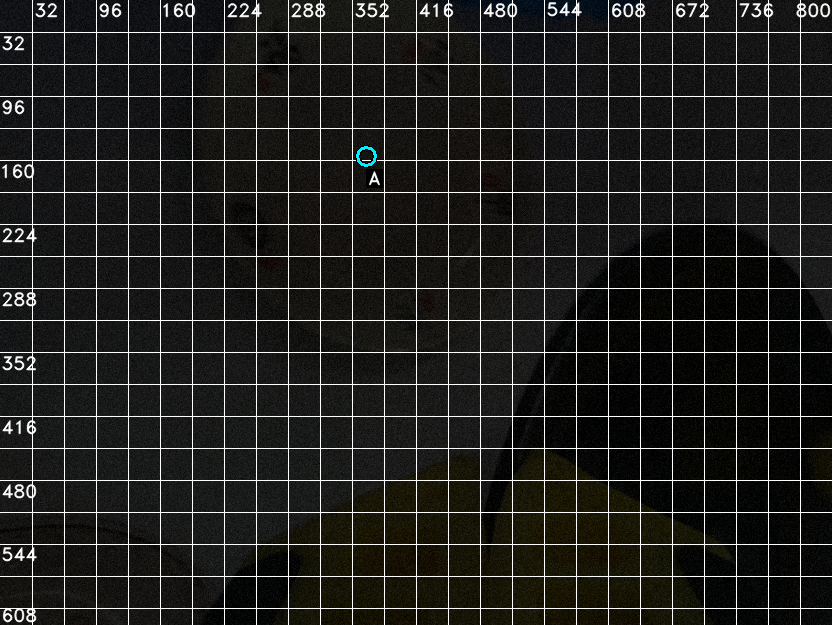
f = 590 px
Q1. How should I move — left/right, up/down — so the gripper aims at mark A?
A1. The horizontal and vertical correction to target mark A is 5 cm to the left and 1 cm up.

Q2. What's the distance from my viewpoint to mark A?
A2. Measured from the camera, mark A is 24 cm away.

